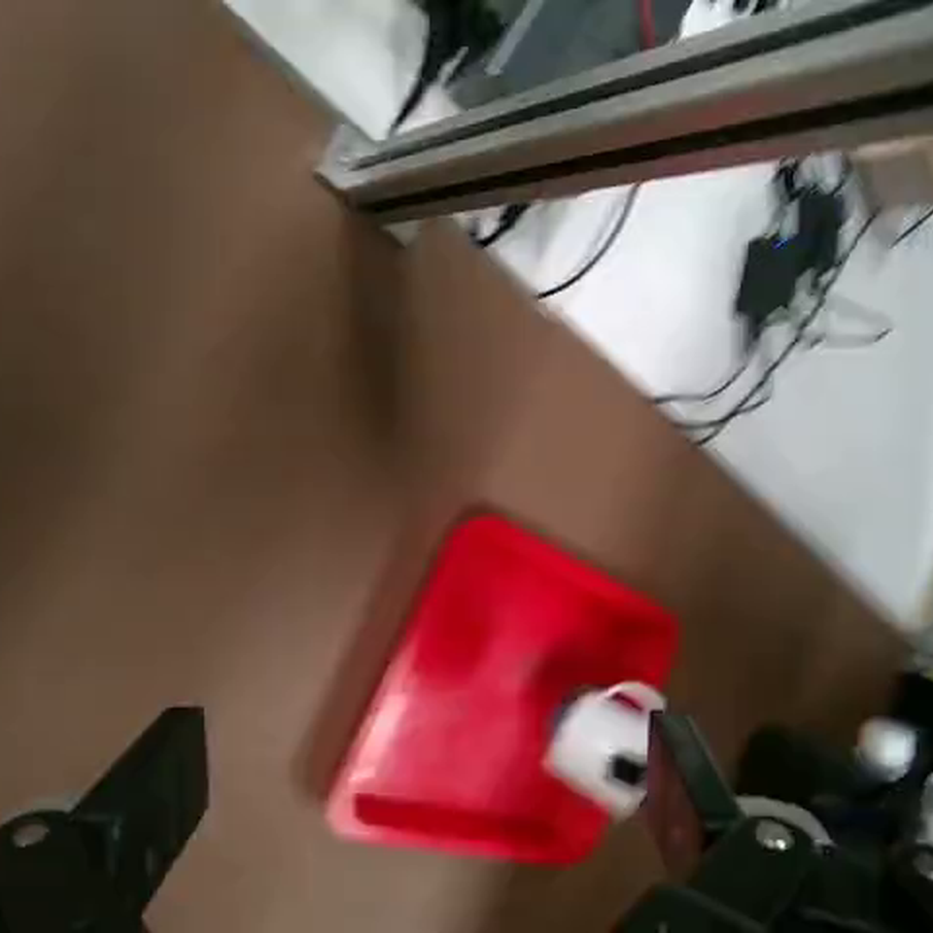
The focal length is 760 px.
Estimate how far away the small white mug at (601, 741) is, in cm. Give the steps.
Actual size: about 9.4 cm
Endpoints: (590, 797), (614, 685)
Size in the image = sqrt((614 - 590)^2 + (797 - 685)^2) = 115 px
Depth = focal length * actual size / size in the image = 760 * 9.4 / 115 = 62.1 cm
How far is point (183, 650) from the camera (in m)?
0.485
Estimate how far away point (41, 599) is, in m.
0.427
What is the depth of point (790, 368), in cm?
89.8
